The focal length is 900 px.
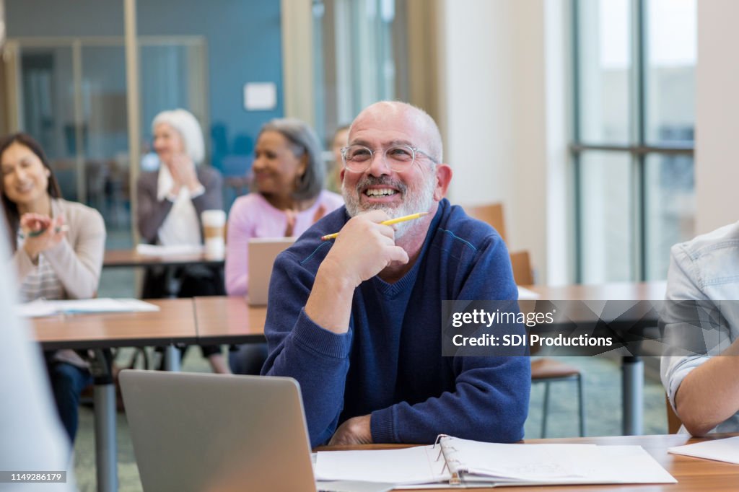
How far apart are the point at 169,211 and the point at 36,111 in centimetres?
276

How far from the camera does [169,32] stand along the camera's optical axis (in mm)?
6832

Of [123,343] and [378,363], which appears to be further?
[123,343]

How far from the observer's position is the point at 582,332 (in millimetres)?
2377

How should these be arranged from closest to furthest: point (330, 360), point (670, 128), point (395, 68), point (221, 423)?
1. point (221, 423)
2. point (330, 360)
3. point (670, 128)
4. point (395, 68)

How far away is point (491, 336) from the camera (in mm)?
1746

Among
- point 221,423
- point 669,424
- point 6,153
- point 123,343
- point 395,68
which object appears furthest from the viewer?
point 395,68

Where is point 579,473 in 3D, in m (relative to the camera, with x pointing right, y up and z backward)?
(0.32, -0.35, -1.39)

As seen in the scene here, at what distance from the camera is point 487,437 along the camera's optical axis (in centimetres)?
163

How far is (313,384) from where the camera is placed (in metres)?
1.62

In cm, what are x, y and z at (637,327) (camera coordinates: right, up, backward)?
(83, -25, -280)

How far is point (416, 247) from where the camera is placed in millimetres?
1904

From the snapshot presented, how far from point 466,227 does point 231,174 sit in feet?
17.2

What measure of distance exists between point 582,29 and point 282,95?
2.33 metres

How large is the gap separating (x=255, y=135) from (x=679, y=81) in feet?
11.2

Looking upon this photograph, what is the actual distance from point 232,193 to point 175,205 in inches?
66.8

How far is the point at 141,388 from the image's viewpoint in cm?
127

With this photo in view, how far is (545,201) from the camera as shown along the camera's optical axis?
5.81 m

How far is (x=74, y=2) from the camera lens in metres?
7.14

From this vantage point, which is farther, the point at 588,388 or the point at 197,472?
the point at 588,388

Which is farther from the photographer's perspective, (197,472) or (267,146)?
(267,146)

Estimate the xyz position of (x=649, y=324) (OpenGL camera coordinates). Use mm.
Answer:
(871, -243, -2797)

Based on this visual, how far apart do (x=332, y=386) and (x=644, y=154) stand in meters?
3.62
